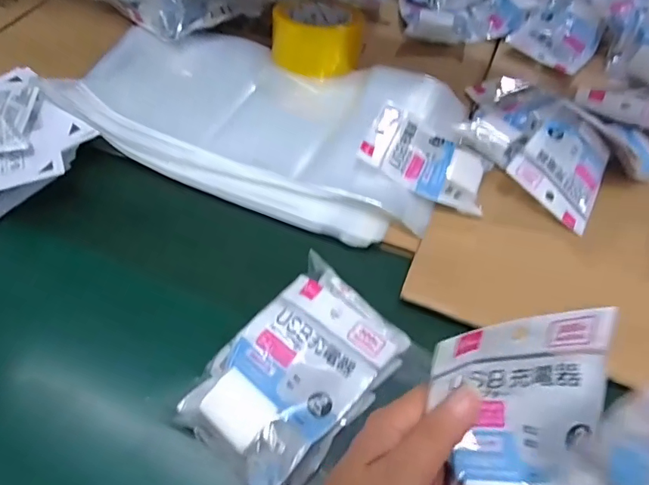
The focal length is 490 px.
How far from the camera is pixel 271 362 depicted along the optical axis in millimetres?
344

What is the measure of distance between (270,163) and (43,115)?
0.776 ft

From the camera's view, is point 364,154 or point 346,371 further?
point 364,154

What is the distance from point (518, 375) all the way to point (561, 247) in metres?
0.23

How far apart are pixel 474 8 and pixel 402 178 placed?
0.37 metres

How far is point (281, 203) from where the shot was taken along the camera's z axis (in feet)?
1.55

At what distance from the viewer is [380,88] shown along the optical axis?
0.55 m

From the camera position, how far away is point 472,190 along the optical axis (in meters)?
0.47

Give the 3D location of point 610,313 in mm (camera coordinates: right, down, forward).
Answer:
(143, 36, 245)

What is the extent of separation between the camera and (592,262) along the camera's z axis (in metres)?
0.43

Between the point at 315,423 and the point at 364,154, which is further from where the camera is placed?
the point at 364,154

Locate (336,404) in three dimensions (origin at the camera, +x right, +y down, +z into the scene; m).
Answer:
(0.008, 0.107, 0.322)

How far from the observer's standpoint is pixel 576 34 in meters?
0.64

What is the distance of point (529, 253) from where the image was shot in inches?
16.87

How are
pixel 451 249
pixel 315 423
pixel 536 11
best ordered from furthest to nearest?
pixel 536 11
pixel 451 249
pixel 315 423

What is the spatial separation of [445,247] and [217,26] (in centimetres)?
43.0

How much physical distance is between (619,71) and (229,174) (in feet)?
1.67

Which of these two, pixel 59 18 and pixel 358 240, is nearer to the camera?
pixel 358 240

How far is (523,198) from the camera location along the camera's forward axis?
0.50 metres

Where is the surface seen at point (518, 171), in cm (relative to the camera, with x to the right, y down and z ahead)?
(18.9, -7.0, 47.3)

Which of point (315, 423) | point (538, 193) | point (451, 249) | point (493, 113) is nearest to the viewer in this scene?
point (315, 423)

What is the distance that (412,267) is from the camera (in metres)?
0.44

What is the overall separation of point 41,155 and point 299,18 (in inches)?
13.19
